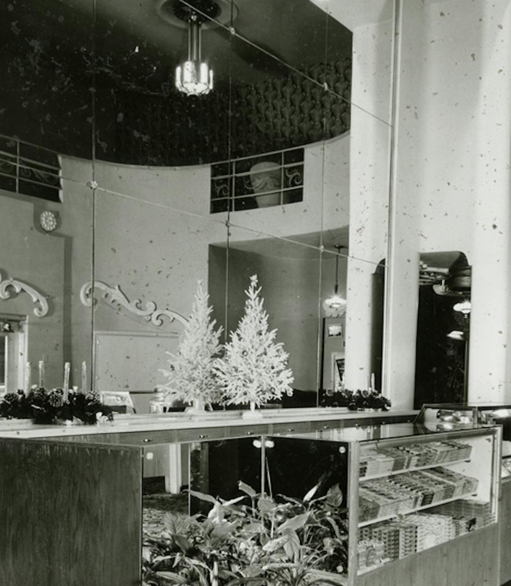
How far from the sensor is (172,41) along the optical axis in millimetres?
6153

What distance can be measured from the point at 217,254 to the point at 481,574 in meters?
3.09

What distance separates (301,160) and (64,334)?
3.29 m

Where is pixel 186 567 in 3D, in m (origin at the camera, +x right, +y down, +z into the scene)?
(-0.30, 1.20, 3.48)

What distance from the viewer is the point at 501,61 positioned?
340 inches

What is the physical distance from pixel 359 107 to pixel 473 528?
482cm

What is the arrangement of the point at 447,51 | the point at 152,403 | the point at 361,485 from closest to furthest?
the point at 361,485
the point at 152,403
the point at 447,51

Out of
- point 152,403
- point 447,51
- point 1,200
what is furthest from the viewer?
point 447,51

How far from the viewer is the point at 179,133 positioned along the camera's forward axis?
6188mm

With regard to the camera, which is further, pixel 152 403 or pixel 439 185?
pixel 439 185

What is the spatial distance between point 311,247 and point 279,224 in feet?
1.92

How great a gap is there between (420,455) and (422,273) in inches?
207

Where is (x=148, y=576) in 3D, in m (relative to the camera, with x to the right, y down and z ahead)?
(-0.46, 1.23, 3.46)

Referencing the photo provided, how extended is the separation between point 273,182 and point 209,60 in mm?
1222

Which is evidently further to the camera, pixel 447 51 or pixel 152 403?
pixel 447 51

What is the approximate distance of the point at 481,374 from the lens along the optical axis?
858cm

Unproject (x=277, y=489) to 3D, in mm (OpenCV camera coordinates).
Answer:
(112, 1016, 4131)

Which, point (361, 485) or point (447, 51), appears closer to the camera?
point (361, 485)

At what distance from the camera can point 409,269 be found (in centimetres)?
891

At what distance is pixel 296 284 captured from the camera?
7.51 meters

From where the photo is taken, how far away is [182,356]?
6085 mm

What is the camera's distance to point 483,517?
522cm

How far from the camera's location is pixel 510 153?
8.58 meters
